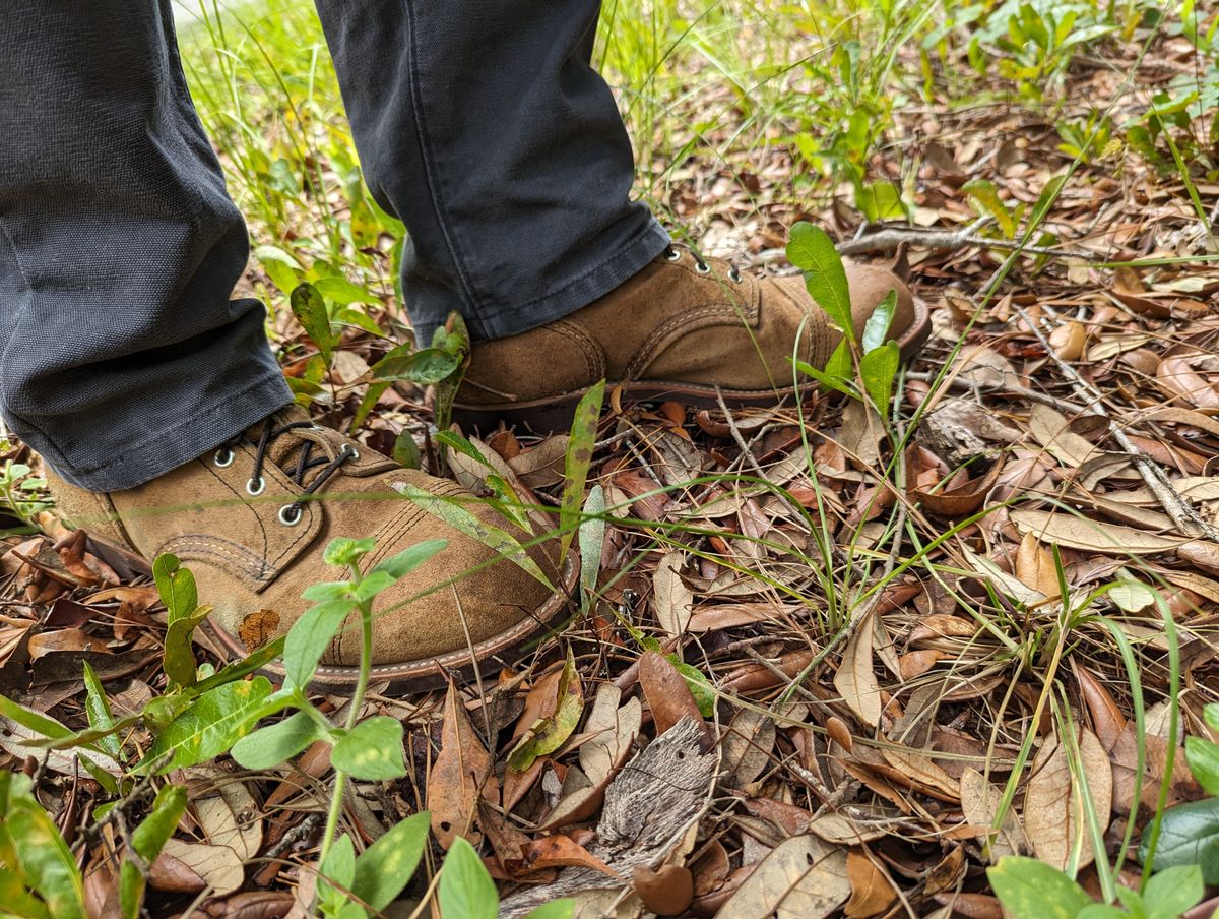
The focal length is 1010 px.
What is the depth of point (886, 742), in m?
0.422
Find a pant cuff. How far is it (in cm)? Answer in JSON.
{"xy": [175, 438], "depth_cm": 50.9}
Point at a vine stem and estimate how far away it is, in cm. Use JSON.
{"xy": [349, 714], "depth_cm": 39.0}
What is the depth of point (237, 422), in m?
0.523
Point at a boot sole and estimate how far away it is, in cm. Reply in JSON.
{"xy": [653, 391], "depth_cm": 64.5}
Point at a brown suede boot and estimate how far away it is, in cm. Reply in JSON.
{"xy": [293, 536], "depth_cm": 51.4}
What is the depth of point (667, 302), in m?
0.631
